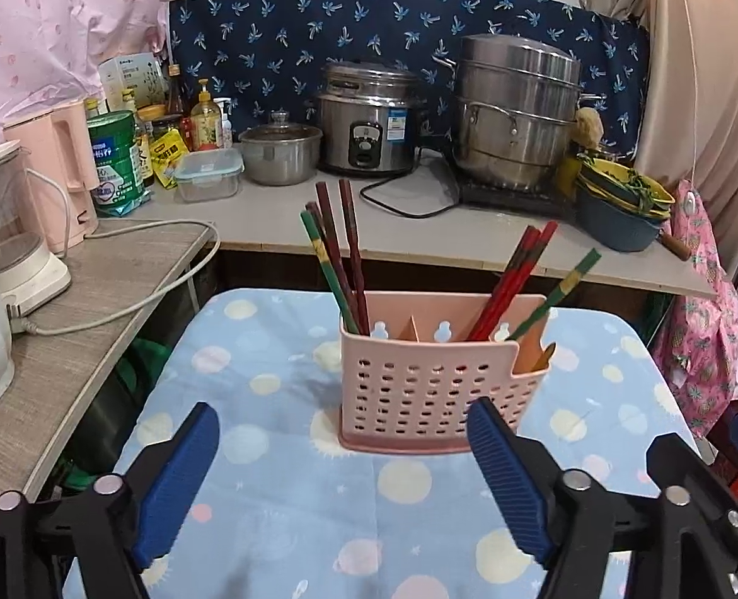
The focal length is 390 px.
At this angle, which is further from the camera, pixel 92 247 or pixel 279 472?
pixel 92 247

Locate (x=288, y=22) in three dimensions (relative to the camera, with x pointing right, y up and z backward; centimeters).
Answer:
(-20.9, 77.6, -86.8)

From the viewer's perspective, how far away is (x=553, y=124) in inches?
26.25

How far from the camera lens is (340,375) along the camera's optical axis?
0.443m

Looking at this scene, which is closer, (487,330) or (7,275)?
(487,330)

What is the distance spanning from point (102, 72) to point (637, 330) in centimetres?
156.0

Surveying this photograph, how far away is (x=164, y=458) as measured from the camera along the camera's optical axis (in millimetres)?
76

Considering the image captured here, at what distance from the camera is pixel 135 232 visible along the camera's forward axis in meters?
0.569

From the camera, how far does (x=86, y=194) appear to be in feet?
1.728

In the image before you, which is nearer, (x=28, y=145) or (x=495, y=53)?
(x=28, y=145)

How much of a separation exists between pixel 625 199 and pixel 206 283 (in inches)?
33.90

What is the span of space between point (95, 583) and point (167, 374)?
1.411ft

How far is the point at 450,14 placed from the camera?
83.0 centimetres

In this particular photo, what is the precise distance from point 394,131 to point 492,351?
0.662 m

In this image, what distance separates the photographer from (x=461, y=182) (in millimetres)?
788

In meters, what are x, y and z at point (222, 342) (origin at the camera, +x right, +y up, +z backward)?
(-0.187, -0.056, -0.470)

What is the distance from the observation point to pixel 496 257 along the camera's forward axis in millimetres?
625

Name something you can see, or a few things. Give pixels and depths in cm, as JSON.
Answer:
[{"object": "steel steamer pot", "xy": [515, 110], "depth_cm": 66.0}, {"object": "blue planet-print cloth", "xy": [314, 557], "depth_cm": 26.9}, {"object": "counter", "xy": [439, 242], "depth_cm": 65.0}, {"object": "rice cooker", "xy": [370, 123], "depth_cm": 78.0}, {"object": "pink perforated utensil holder", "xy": [420, 393], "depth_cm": 31.2}, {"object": "small lidded pot", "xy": [280, 151], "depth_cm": 76.9}]
